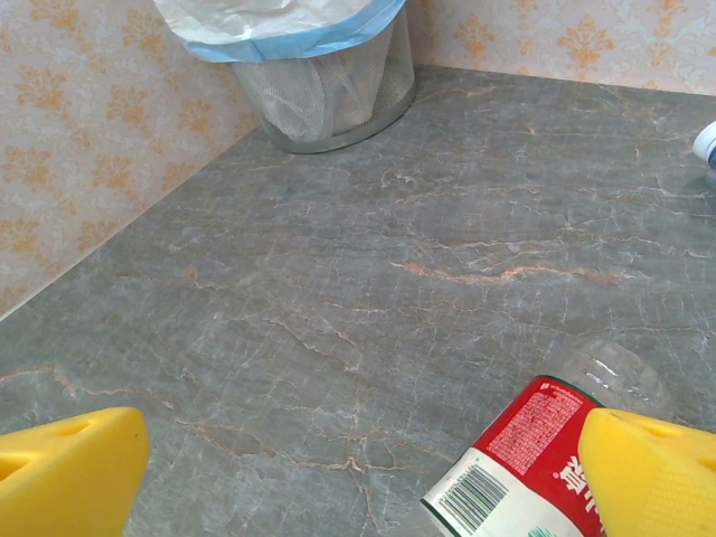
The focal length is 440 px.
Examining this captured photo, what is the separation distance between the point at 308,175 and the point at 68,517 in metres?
0.47

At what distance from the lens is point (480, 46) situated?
0.55 m

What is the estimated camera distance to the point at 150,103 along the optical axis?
0.60m

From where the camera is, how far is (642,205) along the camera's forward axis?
347 mm

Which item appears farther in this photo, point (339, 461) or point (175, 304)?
point (175, 304)

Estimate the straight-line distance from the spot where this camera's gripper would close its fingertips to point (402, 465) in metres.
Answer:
0.20

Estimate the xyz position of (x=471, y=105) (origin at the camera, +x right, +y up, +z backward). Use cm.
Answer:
(12.9, 18.8, -51.4)

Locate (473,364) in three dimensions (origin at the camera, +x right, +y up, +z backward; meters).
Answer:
(0.076, -0.068, -0.298)

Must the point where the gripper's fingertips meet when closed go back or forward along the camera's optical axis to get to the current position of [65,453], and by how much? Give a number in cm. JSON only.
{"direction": "back", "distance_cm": 2.3}

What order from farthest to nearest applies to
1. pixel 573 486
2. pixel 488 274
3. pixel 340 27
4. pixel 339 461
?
pixel 340 27, pixel 488 274, pixel 339 461, pixel 573 486

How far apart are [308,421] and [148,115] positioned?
19.98 inches

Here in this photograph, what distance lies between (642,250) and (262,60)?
384mm

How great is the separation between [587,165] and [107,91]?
1.886 feet

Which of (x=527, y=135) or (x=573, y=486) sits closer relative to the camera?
(x=573, y=486)

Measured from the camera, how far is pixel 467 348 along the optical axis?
1.009 ft

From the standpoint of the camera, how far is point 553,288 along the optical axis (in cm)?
32.1

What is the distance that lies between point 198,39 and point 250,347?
31.0 centimetres

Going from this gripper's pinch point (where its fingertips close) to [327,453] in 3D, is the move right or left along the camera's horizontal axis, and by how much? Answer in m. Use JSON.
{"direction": "left", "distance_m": 0.023}

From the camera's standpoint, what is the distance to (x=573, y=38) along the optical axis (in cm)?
47.0

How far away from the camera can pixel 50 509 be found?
67 millimetres

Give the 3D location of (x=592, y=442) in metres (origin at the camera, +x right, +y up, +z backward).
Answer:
(0.047, -0.037, -0.089)

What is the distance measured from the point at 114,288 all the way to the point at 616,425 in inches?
19.97

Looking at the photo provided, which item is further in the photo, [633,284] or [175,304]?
[175,304]

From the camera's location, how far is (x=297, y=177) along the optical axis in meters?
0.52

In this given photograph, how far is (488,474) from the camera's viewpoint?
19.9 cm

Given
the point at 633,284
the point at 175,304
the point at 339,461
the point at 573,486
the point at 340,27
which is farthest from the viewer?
the point at 175,304

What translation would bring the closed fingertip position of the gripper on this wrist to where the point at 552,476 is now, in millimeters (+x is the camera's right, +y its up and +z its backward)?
(83, -58, -97)
